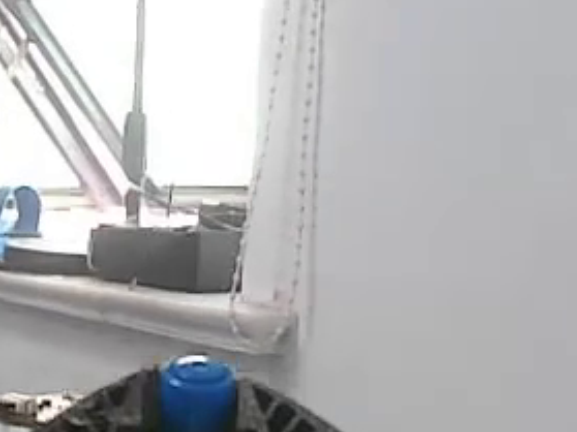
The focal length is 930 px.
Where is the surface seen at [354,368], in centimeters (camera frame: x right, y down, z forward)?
(4.3, 10.0, 61.0)

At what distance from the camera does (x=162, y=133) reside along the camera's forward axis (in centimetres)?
107.4

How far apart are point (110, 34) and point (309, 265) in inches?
24.63

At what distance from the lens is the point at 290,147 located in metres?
0.68

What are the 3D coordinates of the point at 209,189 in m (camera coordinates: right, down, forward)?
(-0.084, -0.029, 0.986)

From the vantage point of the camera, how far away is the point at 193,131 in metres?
1.04

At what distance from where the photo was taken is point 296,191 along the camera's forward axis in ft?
2.20

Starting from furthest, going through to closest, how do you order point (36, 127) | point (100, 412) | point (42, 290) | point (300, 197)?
point (36, 127), point (42, 290), point (300, 197), point (100, 412)

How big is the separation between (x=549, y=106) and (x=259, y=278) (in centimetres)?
25.3

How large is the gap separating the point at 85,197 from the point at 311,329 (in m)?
0.60

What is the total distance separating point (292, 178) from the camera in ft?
2.22

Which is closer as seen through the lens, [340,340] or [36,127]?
[340,340]

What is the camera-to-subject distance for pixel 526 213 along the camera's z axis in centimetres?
53.2

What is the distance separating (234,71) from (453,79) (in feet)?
1.47

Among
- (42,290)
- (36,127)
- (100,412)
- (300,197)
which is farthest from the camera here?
(36,127)

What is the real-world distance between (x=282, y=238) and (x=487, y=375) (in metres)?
0.20

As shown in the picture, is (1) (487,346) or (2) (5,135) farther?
(2) (5,135)

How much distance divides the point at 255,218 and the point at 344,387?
0.502ft

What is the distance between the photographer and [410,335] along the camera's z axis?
581 mm

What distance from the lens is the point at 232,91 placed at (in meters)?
0.99

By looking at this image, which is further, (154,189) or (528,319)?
(154,189)

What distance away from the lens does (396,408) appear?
22.89 inches

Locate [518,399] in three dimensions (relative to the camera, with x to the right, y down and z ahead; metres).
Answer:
(0.126, 0.101, 0.519)
